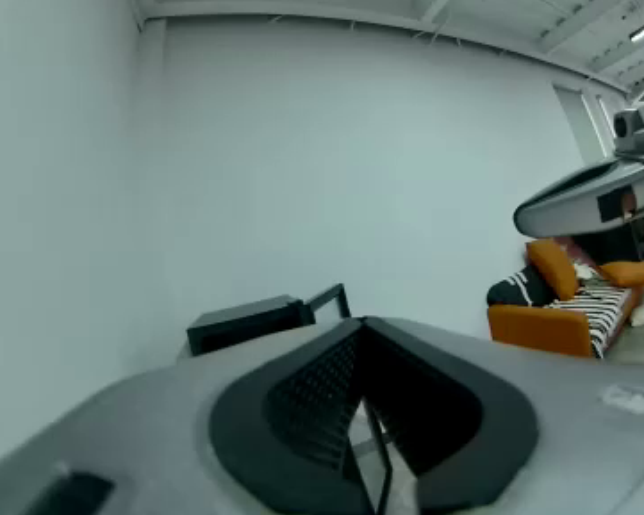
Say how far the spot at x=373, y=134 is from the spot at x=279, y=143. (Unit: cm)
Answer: My estimate is 57.0cm.
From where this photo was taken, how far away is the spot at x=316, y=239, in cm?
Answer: About 135.0cm.
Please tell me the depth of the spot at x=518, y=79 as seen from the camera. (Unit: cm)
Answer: 189.9cm, roughly.
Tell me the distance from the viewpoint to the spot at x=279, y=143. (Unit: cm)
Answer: Close to 131.5cm.
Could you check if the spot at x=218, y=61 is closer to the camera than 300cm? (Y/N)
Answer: Y
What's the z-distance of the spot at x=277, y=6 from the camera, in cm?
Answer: 117.1cm.
